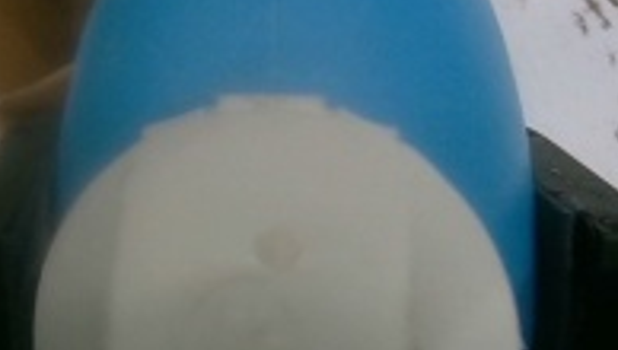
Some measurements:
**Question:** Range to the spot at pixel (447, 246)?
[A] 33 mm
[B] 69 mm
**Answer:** [B]

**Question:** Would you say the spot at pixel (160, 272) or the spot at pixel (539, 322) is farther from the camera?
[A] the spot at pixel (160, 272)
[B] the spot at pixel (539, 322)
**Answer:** [B]

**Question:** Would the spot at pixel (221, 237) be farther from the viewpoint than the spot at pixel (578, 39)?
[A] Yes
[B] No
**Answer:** [B]

